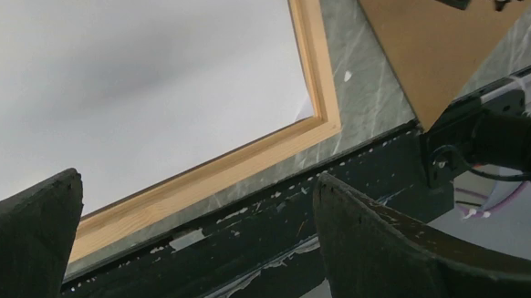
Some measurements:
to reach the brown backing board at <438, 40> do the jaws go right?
Yep
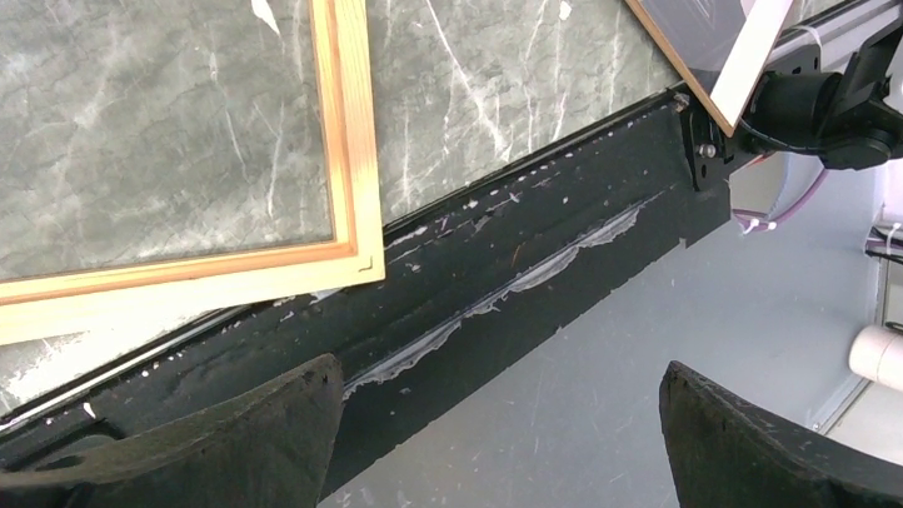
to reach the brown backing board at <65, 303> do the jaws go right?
Nope
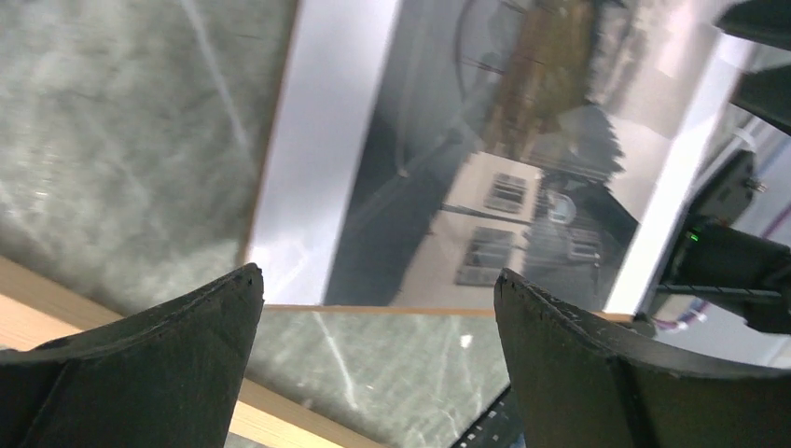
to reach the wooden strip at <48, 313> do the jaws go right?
Nope
